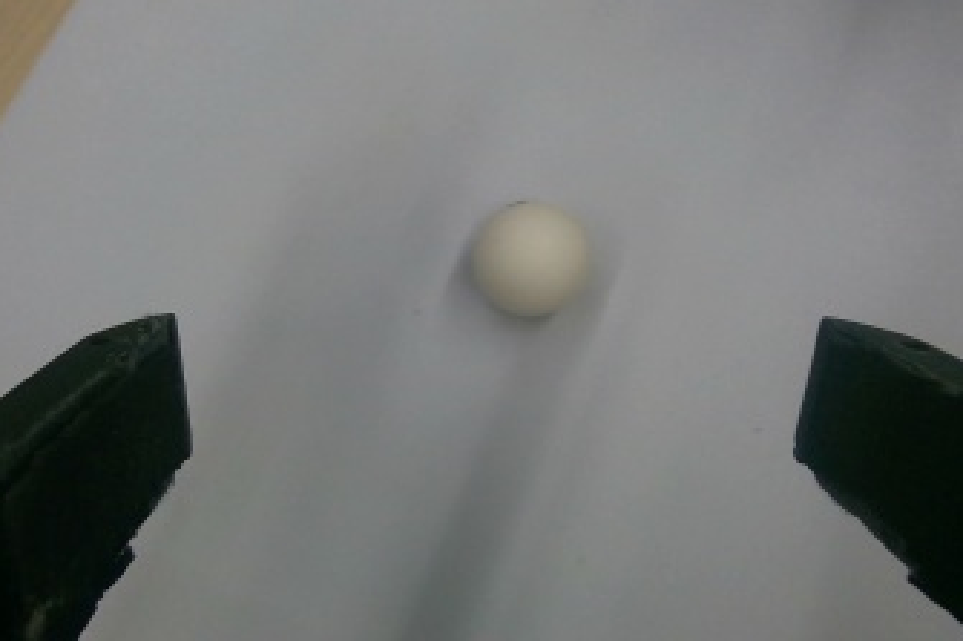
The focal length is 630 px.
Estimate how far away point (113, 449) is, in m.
0.071
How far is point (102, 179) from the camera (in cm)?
29.6
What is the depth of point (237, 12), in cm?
31.4
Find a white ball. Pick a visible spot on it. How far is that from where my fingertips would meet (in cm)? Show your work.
Where the fingertips would meet: pixel (490, 337), depth: about 11.4 cm
White ball: pixel (533, 245), depth: about 20.6 cm
Ahead = object depth - fingertip depth = 20.6 - 11.4 = 9.2 cm
Right of the fingertips: about 2.2 cm
Down from the fingertips: about -2.4 cm
Straight-line distance = sqrt(ahead^2 + right^2 + down^2) = sqrt(9.2^2 + 2.2^2 + (-2.4)^2) = 9.8 cm
